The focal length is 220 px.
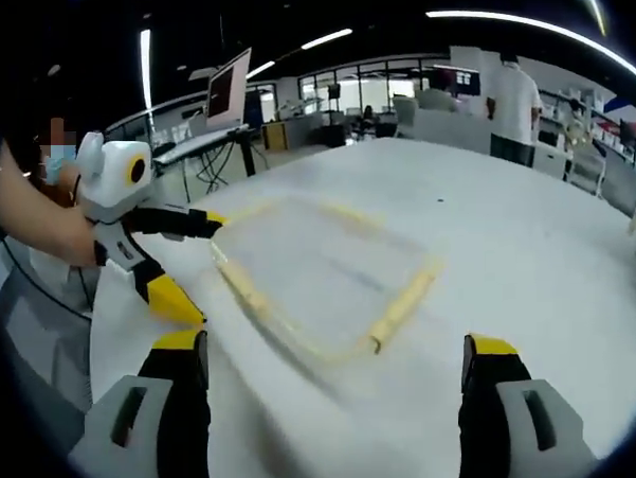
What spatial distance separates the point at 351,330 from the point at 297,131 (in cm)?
517.1

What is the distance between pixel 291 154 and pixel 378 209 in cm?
438.9

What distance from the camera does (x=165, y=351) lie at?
0.233ft

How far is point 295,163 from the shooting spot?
685 mm

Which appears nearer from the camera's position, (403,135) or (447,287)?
(447,287)

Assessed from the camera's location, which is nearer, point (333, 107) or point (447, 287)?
point (447, 287)

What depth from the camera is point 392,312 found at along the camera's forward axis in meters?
0.109

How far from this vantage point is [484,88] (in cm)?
185.7

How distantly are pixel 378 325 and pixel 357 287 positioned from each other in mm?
115

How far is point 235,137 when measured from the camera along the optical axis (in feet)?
1.804

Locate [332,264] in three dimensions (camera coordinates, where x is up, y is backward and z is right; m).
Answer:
(-0.029, -0.253, 0.017)

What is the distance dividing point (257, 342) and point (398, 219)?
0.824ft

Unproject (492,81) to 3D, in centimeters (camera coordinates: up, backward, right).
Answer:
(164.7, -133.6, 177.2)

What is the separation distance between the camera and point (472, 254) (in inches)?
8.94

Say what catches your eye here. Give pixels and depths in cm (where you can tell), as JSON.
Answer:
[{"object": "monitor", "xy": [229, 84], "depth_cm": 55.8}, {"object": "container", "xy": [322, 266], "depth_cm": 25.3}, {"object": "forearm", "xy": [37, 218]}]

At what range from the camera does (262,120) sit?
4990mm

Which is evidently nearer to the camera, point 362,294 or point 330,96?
point 362,294

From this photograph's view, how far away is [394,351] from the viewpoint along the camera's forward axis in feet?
0.504
